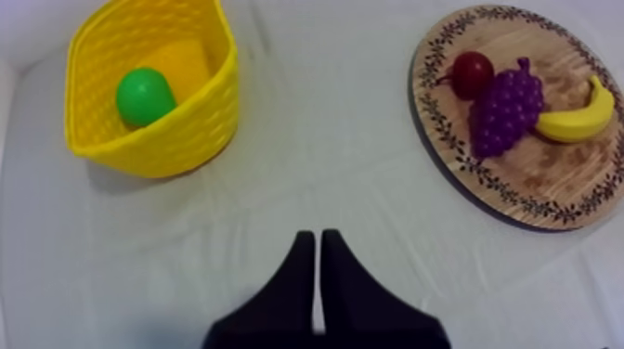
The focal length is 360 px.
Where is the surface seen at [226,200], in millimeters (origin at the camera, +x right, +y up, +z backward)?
(-94, -25, -387)

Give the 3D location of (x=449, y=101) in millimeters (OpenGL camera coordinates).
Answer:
(160, 88, -389)

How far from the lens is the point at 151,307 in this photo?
344 mm

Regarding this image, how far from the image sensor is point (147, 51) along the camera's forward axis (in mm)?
436

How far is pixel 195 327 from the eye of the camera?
0.334 m

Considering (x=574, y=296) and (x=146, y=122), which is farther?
(x=146, y=122)

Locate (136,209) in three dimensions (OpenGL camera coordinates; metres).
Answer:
(-0.208, -0.038, -0.392)

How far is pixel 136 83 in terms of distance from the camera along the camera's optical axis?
1.195 feet

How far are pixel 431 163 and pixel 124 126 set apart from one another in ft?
1.203

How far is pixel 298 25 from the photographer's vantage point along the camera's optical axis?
468 mm

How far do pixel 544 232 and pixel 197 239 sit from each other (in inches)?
14.95

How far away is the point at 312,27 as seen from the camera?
0.464m

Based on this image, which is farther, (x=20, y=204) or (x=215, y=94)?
(x=20, y=204)

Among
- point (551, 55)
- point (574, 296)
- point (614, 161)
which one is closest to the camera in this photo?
point (574, 296)

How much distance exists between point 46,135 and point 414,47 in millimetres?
565

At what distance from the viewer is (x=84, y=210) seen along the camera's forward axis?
398mm

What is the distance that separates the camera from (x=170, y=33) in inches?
16.89

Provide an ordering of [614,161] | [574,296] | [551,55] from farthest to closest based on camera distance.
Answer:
[551,55], [614,161], [574,296]

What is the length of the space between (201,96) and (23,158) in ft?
1.340

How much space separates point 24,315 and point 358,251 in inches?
17.94

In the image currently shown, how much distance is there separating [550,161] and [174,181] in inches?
17.53

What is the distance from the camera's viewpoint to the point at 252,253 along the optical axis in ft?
1.183

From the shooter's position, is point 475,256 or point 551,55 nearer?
point 475,256
